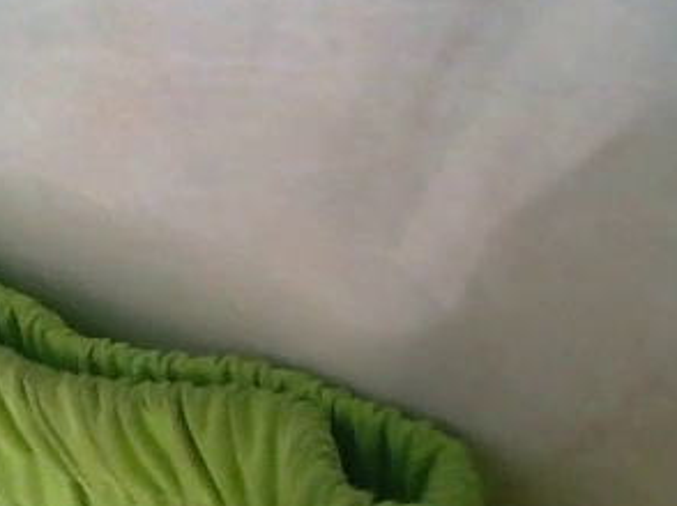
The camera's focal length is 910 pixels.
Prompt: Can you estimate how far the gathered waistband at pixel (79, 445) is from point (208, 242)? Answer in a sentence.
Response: The real-world distance between point (208, 242) and the gathered waistband at pixel (79, 445) is approximately 32 mm.

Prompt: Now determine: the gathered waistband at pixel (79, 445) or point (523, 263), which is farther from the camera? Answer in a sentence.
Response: As for the gathered waistband at pixel (79, 445) and point (523, 263), the farther away is the gathered waistband at pixel (79, 445).

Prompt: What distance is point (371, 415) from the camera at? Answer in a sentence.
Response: Point (371, 415) sits 85 mm from the camera.

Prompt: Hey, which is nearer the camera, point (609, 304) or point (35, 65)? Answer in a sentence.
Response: Comparing point (609, 304) with point (35, 65), the nearer to the camera is point (609, 304).

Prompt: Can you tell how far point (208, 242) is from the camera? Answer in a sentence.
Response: The scene depth at point (208, 242) is 93 mm.

